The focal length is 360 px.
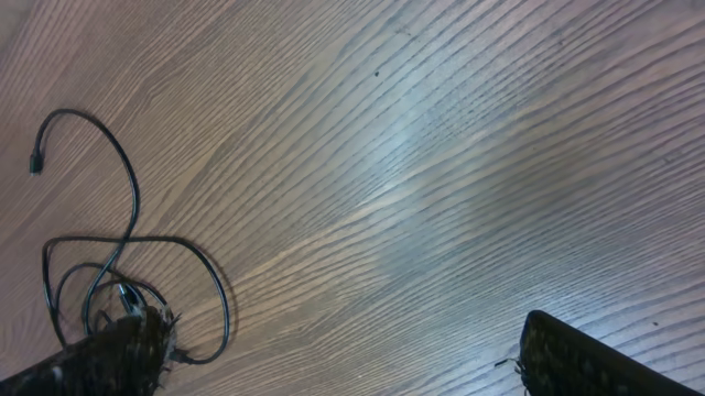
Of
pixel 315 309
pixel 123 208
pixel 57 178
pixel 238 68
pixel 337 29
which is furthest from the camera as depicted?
pixel 57 178

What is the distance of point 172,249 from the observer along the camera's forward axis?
387 millimetres

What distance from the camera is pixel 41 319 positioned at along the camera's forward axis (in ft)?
1.587

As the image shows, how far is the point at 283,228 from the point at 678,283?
1.004 feet

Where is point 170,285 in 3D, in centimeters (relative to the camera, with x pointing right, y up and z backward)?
(-20.0, -9.9, -39.7)

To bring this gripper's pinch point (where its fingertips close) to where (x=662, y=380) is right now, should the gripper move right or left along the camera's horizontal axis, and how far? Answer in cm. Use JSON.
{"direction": "right", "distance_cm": 5.4}

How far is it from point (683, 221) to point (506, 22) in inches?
7.14

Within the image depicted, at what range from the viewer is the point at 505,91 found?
0.259 m

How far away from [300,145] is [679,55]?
0.893 ft

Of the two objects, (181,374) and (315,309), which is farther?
(181,374)

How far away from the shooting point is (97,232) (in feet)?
1.374

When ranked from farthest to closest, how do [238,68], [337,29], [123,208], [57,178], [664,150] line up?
1. [57,178]
2. [123,208]
3. [238,68]
4. [337,29]
5. [664,150]

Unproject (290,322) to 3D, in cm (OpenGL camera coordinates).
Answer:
(-5.9, -12.6, -35.6)

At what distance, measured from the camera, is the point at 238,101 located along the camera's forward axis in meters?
0.329

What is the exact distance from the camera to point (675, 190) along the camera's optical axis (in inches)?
9.34

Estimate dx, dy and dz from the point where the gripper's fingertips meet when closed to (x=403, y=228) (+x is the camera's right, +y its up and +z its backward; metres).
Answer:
(0.046, 0.008, -0.206)

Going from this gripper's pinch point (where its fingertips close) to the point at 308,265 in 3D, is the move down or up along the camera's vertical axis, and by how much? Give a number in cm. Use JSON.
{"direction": "down", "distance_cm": 3.0}

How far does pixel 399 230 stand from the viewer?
0.994 ft

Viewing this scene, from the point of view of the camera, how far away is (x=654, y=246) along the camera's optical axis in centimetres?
24.6

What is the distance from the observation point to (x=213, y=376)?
402 mm

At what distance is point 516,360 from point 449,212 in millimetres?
134

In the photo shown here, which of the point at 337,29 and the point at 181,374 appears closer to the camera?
the point at 337,29

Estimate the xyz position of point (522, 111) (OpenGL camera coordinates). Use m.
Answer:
(0.125, 0.062, -0.257)

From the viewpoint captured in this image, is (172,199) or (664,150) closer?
(664,150)

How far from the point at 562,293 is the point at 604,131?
12.3cm

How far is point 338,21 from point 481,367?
1.025 ft

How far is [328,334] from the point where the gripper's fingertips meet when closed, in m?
0.269
